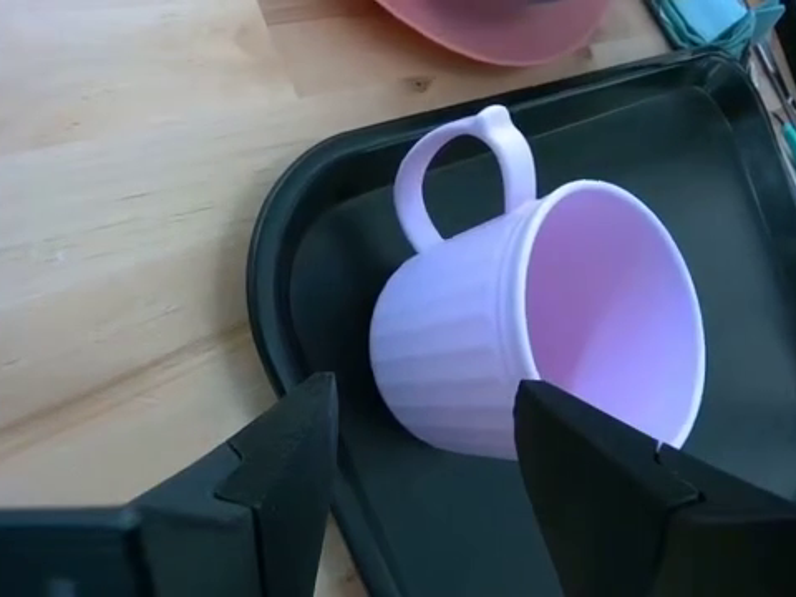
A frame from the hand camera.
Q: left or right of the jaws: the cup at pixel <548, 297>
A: right
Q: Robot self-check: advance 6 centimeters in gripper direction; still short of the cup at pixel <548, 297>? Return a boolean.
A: true
